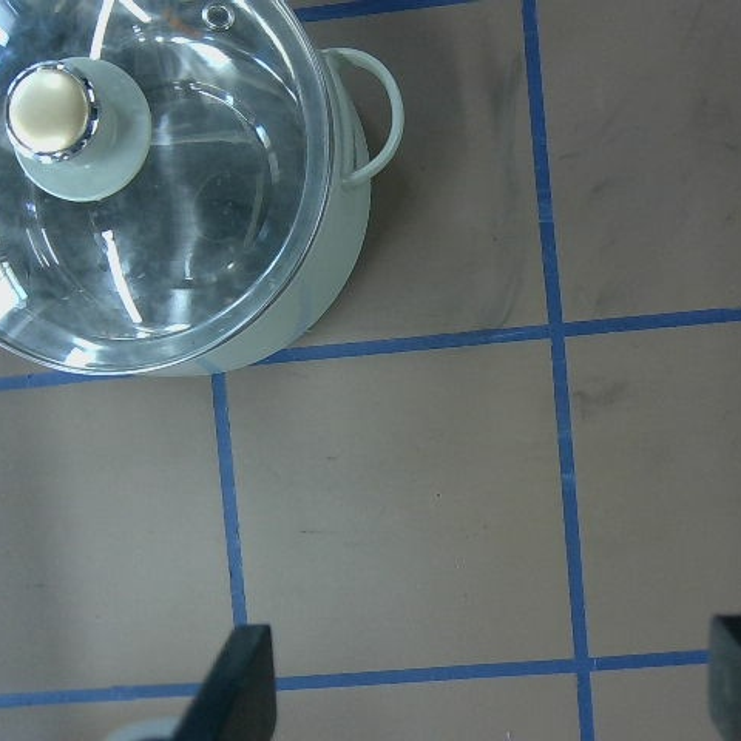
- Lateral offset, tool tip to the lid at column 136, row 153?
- left 16 cm
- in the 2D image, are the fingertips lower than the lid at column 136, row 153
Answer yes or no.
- yes
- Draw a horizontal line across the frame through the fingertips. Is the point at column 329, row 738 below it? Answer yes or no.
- yes
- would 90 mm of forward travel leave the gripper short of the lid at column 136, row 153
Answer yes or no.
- yes
